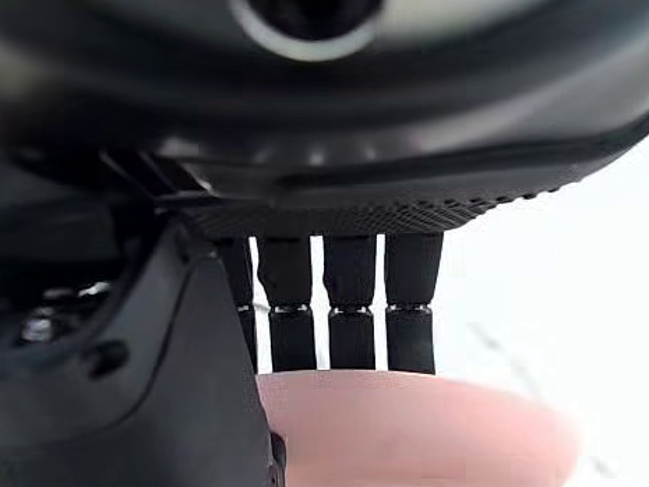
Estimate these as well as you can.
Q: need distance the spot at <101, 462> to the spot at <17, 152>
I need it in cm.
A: Somewhere around 3.8 centimeters.
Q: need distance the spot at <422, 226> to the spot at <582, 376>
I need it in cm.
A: Somewhere around 42.6 centimeters.
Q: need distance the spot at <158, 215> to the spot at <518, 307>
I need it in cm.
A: Somewhere around 47.6 centimeters.
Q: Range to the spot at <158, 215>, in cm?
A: Close to 5.8 centimeters.
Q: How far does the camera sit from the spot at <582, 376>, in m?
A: Roughly 0.415 meters from the viewpoint.
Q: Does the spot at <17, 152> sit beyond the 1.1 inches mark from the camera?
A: yes
